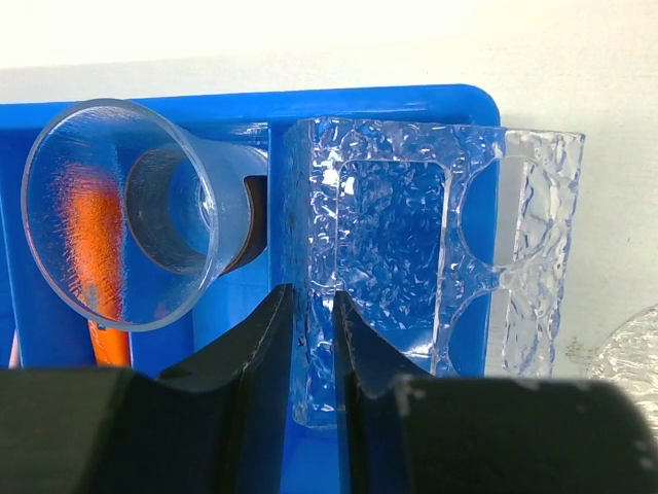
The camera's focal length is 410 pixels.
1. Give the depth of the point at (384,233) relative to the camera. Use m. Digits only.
0.13
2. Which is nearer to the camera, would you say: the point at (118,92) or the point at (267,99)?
point at (267,99)
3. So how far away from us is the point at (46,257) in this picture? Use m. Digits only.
0.16
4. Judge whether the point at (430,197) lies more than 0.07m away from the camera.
yep
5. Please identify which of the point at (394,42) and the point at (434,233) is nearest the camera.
point at (434,233)
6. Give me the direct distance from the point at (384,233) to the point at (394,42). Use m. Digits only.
0.14
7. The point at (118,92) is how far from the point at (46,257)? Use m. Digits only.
0.16
